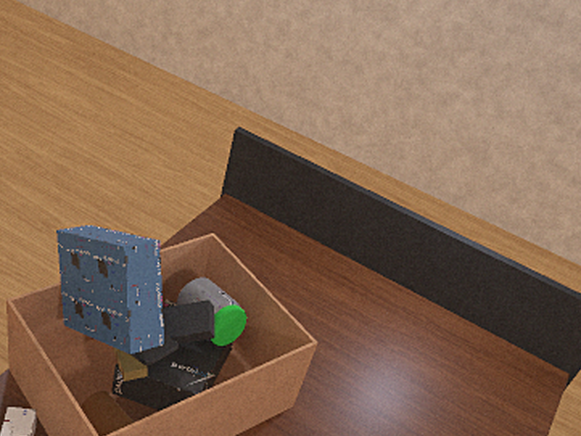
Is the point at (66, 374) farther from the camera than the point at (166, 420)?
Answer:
yes
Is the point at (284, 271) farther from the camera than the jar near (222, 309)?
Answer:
yes
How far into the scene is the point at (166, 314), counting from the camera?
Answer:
119 cm
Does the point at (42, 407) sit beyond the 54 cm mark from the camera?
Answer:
yes
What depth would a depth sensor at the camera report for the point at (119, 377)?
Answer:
115 cm
